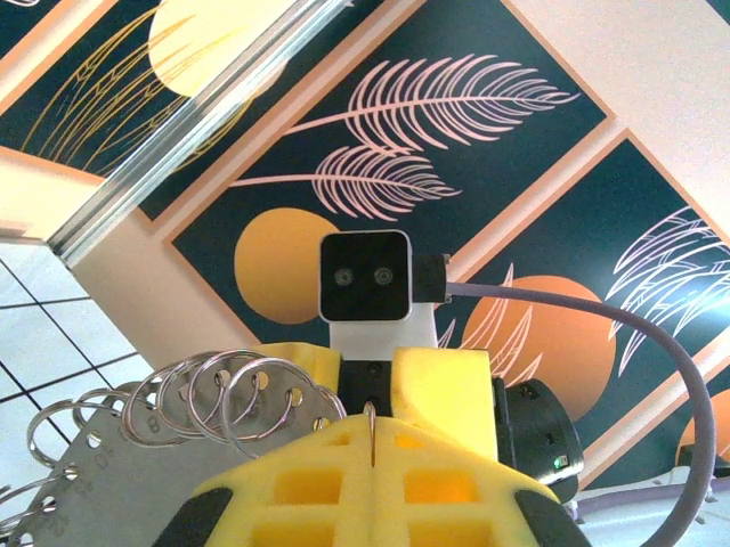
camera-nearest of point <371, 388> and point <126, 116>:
Point <371, 388>.
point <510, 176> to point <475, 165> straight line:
5.5 cm.
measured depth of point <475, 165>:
67.1 cm.
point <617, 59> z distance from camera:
65.5 cm.
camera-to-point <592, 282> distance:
66.8 cm.
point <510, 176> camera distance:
66.9 cm.
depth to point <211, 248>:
69.5 cm.
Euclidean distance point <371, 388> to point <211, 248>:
56.8 cm.
